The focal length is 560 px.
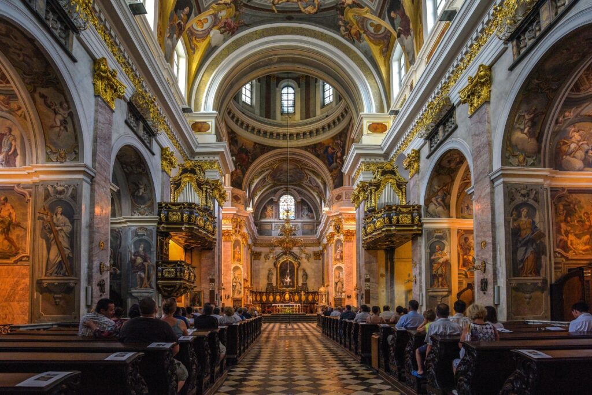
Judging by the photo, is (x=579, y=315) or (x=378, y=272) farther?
(x=378, y=272)

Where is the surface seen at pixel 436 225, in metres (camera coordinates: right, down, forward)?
(3.72, 0.73, 14.88)

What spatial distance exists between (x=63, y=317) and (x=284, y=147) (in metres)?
26.0

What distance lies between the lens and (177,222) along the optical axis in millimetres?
14734

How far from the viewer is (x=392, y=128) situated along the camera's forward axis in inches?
715

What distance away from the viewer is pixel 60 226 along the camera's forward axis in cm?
910

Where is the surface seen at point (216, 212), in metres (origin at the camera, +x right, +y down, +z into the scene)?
(-2.97, 0.56, 21.03)

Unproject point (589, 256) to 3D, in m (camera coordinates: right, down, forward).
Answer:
(5.38, 1.08, 10.30)

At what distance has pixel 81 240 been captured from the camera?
9.17 meters

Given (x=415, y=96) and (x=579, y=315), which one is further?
(x=415, y=96)

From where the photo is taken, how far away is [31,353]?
169 inches

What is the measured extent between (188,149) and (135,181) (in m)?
5.48

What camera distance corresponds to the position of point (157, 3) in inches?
578

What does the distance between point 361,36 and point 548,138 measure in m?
11.8

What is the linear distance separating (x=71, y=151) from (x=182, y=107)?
9918 millimetres

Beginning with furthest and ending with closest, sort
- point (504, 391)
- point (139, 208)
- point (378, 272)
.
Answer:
point (378, 272) → point (139, 208) → point (504, 391)

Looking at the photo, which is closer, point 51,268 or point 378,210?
point 51,268

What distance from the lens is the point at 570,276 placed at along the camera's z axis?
31.1 feet

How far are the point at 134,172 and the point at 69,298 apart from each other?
226 inches

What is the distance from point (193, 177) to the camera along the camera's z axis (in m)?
16.5

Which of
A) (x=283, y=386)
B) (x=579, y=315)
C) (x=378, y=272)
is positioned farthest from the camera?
(x=378, y=272)

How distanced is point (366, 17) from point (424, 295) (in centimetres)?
943

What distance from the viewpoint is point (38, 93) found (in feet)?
29.1
